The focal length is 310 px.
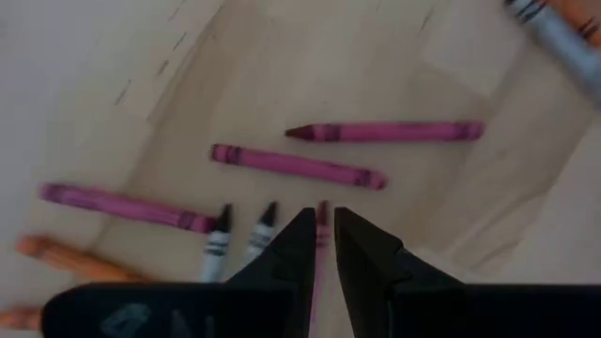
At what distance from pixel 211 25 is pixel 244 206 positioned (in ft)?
0.284

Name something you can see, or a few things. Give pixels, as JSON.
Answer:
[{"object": "thin magenta crayon", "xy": [322, 218]}]

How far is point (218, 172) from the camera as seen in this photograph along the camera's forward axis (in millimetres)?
146

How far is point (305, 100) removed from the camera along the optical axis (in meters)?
0.145

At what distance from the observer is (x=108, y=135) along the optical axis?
0.472 feet

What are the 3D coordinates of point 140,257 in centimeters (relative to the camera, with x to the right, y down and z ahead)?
(-7.9, 4.2, 14.7)

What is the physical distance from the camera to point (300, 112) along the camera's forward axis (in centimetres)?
14.5

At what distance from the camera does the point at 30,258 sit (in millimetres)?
145

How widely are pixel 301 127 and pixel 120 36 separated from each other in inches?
3.76

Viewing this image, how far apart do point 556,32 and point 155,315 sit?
190 millimetres

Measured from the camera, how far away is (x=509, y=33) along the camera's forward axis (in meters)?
0.146

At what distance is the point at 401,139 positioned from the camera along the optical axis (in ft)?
0.479

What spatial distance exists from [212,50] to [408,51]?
3.68 inches

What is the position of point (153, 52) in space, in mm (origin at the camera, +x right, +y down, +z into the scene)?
(-70, -57, 142)

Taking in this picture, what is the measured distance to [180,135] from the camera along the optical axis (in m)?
0.145
